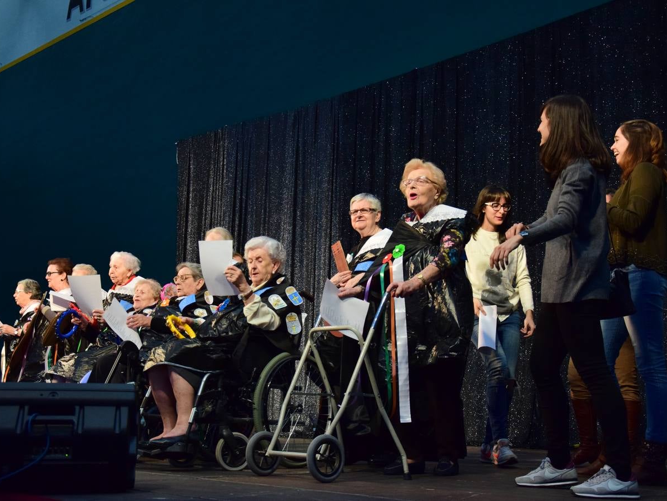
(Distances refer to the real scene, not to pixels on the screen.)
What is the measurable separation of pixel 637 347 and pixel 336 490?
105cm

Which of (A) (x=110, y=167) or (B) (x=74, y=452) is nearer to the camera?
(B) (x=74, y=452)

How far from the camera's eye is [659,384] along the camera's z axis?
245 centimetres

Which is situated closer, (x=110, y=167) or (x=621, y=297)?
(x=621, y=297)

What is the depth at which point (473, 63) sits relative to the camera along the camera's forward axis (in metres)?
4.64

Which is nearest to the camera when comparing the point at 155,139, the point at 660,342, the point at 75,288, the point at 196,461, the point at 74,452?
the point at 74,452

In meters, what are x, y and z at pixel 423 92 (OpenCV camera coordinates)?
(0.56, -0.99, 4.92)

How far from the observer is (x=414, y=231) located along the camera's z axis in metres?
2.83

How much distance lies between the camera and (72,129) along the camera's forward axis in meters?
7.85

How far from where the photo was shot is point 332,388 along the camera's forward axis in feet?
10.4

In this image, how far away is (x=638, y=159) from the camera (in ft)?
8.59

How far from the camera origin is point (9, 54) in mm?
8720

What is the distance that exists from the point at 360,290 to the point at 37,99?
6572 millimetres

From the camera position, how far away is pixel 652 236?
2.50 meters

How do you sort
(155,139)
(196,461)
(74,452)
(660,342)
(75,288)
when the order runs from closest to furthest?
(74,452), (660,342), (196,461), (75,288), (155,139)

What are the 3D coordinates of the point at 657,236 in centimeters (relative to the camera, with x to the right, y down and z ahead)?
(103, -5, 250)

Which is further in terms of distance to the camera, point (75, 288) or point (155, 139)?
point (155, 139)

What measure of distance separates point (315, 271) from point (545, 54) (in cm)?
222

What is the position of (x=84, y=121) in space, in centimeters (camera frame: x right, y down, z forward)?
(-247, -128, 773)

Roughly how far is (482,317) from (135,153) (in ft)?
15.9

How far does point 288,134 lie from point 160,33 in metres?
1.96

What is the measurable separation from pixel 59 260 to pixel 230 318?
268 centimetres

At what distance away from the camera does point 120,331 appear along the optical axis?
3381mm
